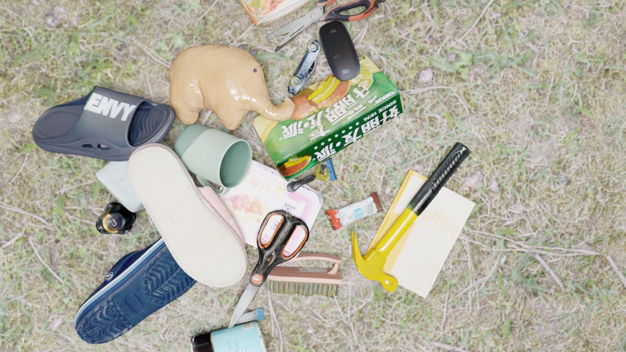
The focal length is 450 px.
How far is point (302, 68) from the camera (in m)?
0.78
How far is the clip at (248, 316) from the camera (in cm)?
84.0
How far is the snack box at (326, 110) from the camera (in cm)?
77.3
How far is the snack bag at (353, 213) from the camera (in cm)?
83.1
